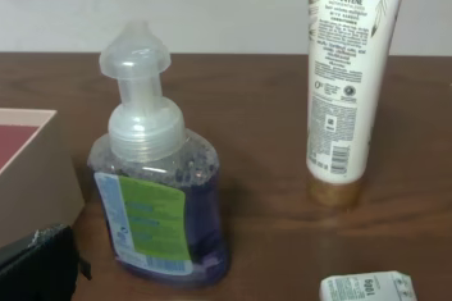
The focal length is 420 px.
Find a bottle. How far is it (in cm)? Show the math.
Pixel: (151, 162)
Edges: (95, 175), (207, 143)
Apparent size = √((207 - 95)² + (175 - 143)²) = 116 px
Physical size ≈ 6.6 cm
Depth = focal length × physical size / apparent size = 420 × 6.6 / 116 = 23.9 cm
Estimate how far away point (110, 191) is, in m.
0.24
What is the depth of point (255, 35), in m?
0.61
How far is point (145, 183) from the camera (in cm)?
22.9
